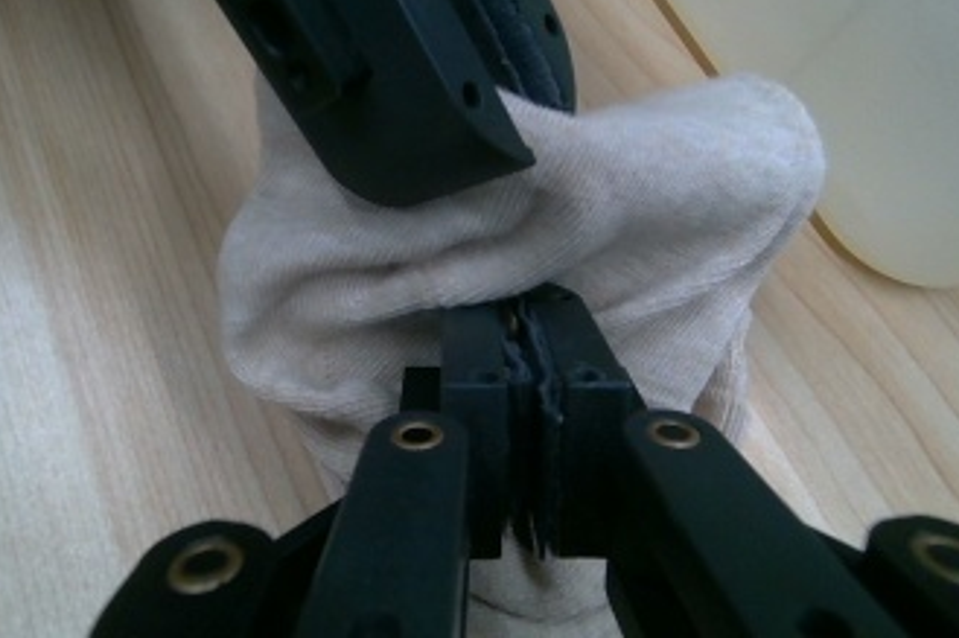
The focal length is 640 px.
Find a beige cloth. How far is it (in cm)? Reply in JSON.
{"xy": [651, 214], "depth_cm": 7.8}
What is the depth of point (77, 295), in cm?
11.1
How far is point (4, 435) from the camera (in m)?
0.100
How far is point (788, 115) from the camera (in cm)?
8.8
